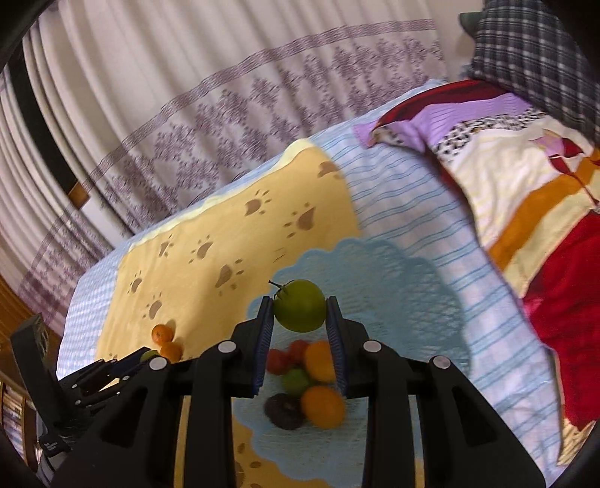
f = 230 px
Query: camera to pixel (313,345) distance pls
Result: Approx. 0.195 metres.
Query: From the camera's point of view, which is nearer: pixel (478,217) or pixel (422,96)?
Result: Pixel (478,217).
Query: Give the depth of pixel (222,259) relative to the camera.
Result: Approx. 0.388 metres.
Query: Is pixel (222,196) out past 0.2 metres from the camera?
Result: Yes.
